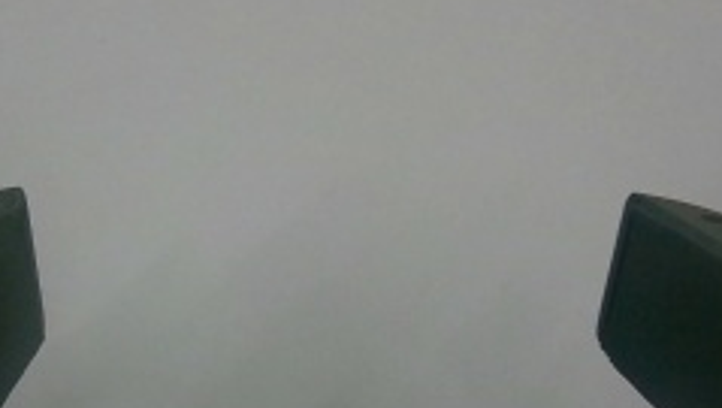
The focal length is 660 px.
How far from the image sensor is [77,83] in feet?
0.694

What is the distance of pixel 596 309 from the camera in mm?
156

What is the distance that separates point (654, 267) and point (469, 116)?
0.119 m

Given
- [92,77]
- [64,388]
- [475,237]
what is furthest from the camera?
[92,77]

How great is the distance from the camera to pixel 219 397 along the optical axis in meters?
0.136

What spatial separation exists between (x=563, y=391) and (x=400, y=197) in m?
0.064

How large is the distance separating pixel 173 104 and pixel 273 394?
10.7 cm

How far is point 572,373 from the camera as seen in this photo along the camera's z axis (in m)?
0.145

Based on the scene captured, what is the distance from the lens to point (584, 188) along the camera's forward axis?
7.20 inches

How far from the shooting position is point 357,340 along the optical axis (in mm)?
148

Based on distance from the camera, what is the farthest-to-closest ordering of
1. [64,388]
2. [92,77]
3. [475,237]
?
[92,77] → [475,237] → [64,388]

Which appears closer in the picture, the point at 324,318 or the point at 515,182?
the point at 324,318

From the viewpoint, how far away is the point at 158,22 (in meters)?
0.238

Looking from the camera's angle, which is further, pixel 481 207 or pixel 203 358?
pixel 481 207

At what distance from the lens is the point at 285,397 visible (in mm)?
137

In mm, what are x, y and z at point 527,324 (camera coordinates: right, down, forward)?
(37, 28, 153)

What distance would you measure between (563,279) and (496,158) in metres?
0.043

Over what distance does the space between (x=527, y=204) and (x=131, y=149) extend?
11.3cm

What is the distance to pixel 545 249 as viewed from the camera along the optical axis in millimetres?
168

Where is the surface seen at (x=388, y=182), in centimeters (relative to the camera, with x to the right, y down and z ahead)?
(0.7, -0.6, 18.3)

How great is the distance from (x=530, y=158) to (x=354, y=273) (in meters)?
0.064

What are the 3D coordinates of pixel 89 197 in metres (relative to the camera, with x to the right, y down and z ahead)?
(-0.076, -0.002, 0.176)
